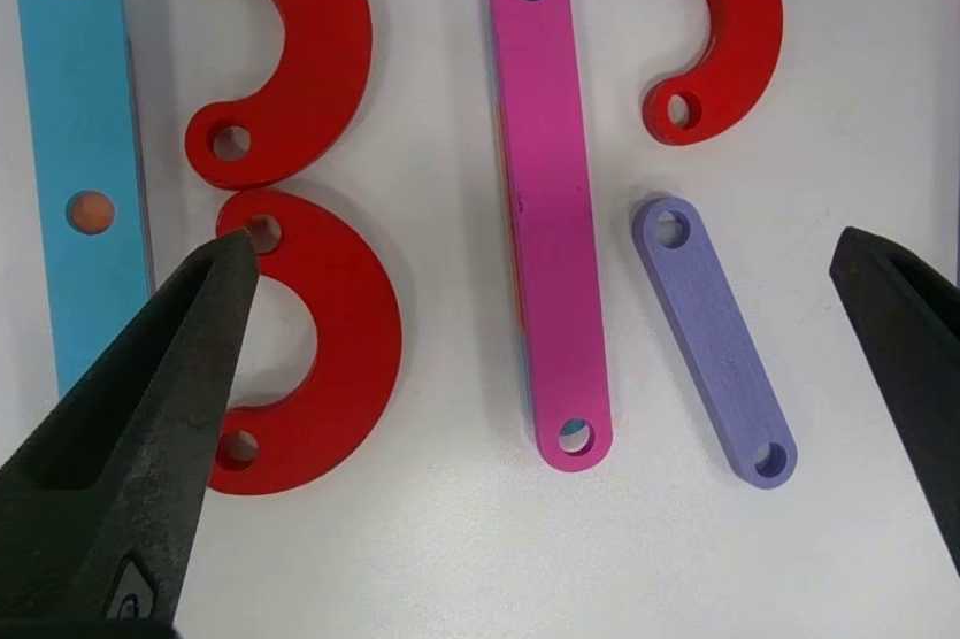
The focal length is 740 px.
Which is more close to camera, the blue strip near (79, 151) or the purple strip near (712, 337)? The blue strip.
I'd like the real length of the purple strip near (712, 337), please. 8.8 centimetres.
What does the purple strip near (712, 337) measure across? 2.0 centimetres.
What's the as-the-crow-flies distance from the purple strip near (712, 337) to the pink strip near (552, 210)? 5.7 centimetres.
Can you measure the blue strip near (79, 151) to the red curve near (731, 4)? 16.4 centimetres.
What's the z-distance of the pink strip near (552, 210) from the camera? 18.8 centimetres.
